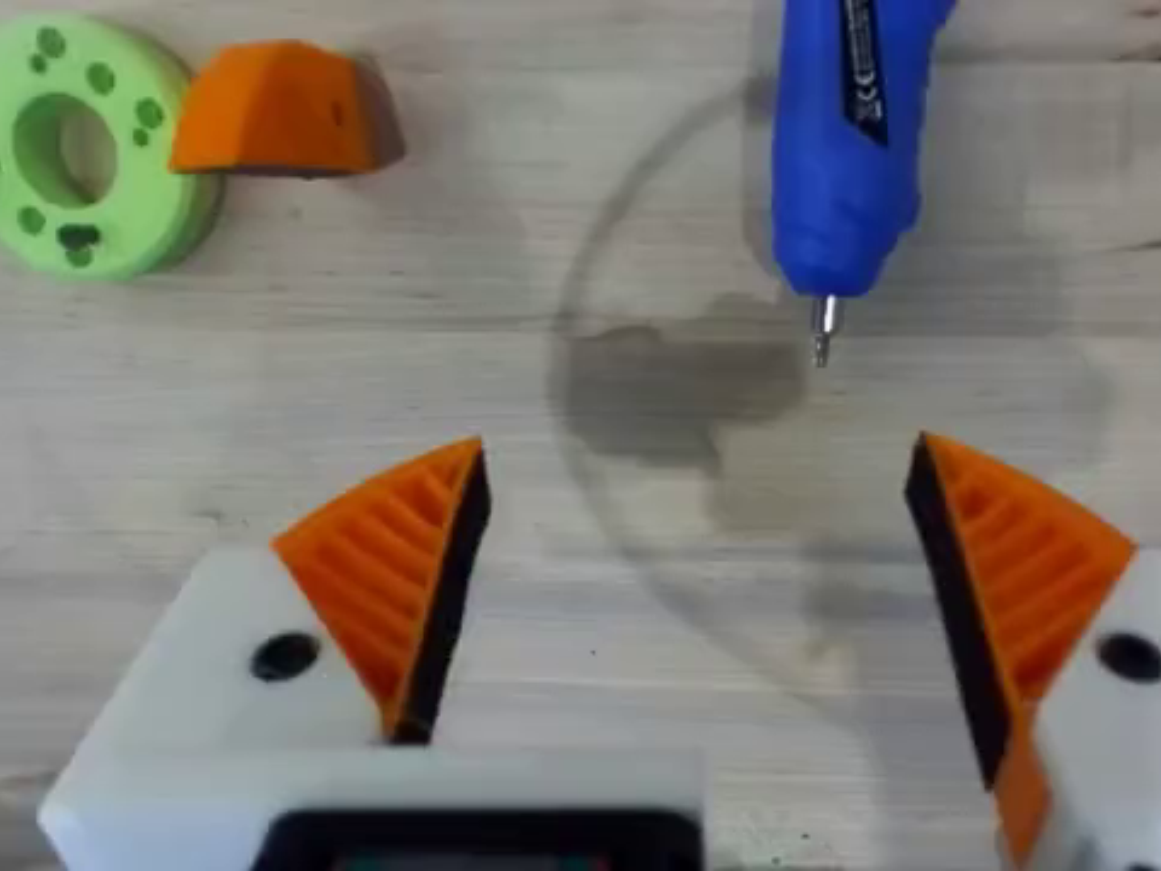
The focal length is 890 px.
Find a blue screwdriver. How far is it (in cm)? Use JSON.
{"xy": [855, 64], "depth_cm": 25.8}
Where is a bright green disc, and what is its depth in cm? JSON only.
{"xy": [54, 61], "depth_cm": 29.6}
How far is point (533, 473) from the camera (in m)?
0.343
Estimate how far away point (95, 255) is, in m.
0.312
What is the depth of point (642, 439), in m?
0.336
